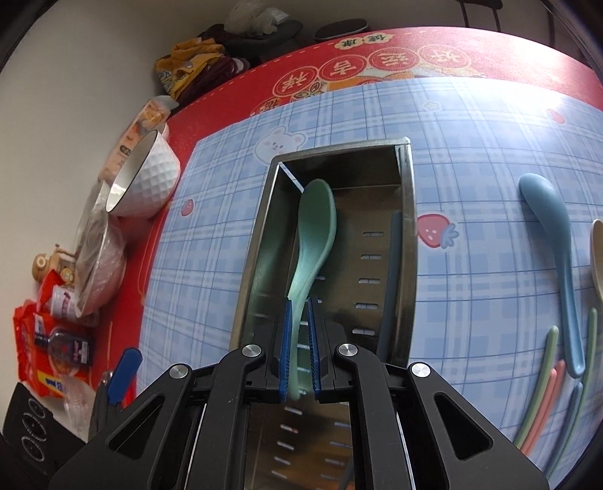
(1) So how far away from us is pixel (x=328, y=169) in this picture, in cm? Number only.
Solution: 15.4
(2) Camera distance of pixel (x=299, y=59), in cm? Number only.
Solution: 29.9
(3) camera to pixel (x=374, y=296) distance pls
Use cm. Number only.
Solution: 13.6
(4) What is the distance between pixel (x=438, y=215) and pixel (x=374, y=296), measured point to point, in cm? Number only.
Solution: 6.9
